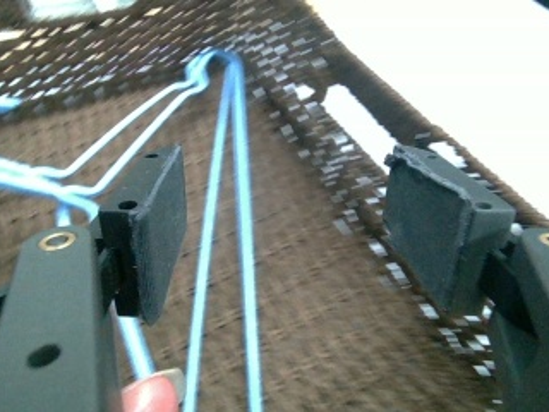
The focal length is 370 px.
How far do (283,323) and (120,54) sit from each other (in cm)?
26.1

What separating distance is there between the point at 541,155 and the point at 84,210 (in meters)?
0.43

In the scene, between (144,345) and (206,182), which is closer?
(144,345)

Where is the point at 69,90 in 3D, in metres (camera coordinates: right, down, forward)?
(-0.177, -0.100, 0.313)

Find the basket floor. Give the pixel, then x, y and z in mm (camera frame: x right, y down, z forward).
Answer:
(311, 325), at (24, 77, 242)

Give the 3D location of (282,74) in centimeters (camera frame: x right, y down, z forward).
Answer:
(0.6, -10.7, 30.4)

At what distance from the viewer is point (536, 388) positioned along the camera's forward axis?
63mm

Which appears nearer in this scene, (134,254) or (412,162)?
(134,254)

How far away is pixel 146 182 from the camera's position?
8.9 cm

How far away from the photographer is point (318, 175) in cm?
30.5

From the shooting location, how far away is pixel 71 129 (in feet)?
0.97

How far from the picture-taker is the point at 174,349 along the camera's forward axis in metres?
0.22

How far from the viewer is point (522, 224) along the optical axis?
181 mm

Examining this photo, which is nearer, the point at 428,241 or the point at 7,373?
the point at 7,373

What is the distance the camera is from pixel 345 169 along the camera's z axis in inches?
10.67

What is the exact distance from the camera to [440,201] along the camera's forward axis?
9.2 cm

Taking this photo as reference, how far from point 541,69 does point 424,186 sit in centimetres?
52.2

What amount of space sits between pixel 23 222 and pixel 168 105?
152 millimetres
